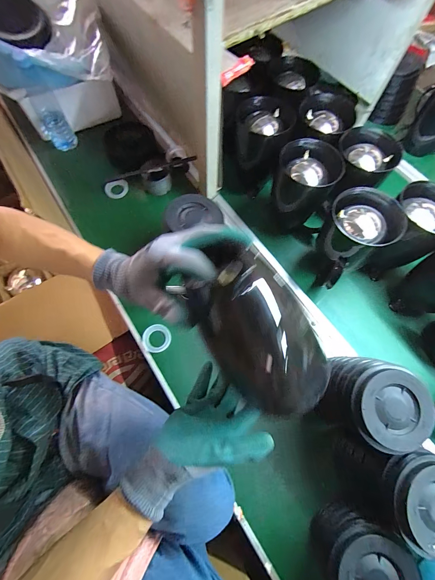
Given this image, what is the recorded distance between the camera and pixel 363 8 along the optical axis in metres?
0.64

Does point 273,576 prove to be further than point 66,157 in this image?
No

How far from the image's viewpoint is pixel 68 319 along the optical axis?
2.236 feet

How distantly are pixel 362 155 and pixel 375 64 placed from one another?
0.35m

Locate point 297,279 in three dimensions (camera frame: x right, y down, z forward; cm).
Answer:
(20.5, -2.7, 66.3)

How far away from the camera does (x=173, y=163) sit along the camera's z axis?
2.280 ft

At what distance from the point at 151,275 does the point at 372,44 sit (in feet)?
2.88

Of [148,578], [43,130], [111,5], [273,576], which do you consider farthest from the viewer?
[43,130]

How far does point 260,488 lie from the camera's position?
47.4 cm

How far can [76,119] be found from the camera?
80.0cm

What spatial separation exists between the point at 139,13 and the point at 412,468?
97.5cm

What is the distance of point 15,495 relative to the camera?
36.0 centimetres

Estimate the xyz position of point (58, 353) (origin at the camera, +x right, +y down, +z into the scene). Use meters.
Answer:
(-0.305, 0.123, 0.499)

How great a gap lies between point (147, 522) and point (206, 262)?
11.04 inches

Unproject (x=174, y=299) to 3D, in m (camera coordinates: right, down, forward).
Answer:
(-0.046, 0.010, 0.277)

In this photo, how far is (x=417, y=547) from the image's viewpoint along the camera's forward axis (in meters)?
0.34

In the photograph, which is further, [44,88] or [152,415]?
[44,88]

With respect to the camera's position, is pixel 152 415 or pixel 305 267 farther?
pixel 305 267

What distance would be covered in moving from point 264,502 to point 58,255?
53.5cm

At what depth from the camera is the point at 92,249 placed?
34.5 cm

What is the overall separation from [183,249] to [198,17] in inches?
13.10

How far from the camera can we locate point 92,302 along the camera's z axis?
0.69 m

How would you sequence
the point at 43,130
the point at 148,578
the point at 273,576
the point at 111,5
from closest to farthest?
the point at 148,578 → the point at 273,576 → the point at 111,5 → the point at 43,130
